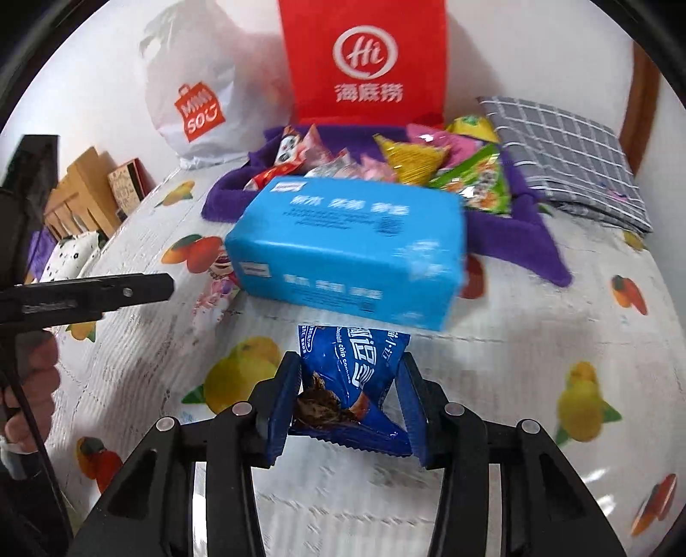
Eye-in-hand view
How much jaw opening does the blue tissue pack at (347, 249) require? 9.8 cm.
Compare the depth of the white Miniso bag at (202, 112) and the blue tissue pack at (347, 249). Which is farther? The white Miniso bag.
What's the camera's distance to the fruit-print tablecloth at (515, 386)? 14.2 cm.
